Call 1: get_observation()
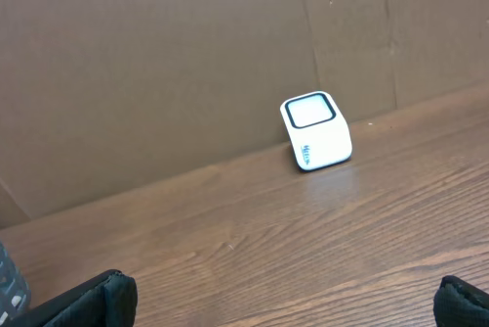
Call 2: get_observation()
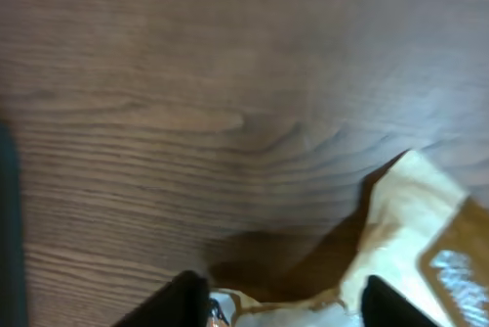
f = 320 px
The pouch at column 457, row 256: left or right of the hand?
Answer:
right
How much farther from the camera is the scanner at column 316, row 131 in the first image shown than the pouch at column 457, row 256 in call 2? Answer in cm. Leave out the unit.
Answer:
30.7
